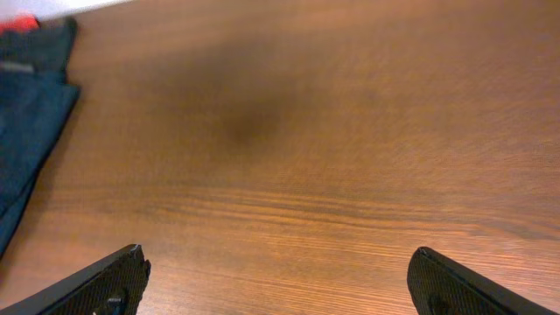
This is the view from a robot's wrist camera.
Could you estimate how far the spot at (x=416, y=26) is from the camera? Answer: 36.1 centimetres
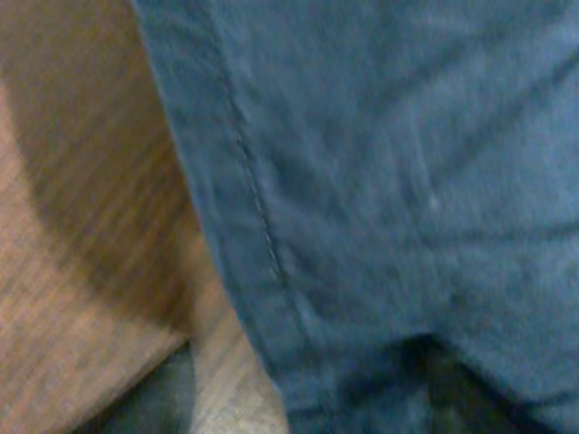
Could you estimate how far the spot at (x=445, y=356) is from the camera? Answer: 7.7 centimetres
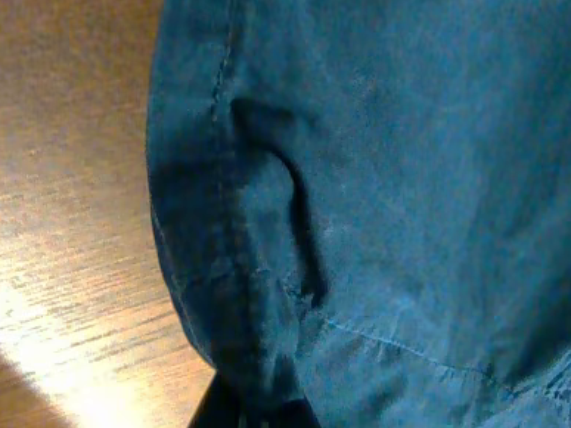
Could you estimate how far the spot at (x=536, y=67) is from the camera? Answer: 20.0 centimetres
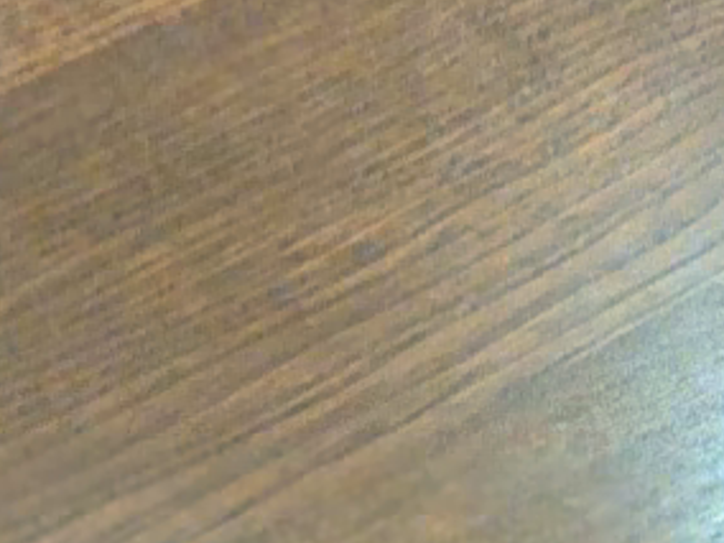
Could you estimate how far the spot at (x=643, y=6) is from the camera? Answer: 18.5 centimetres
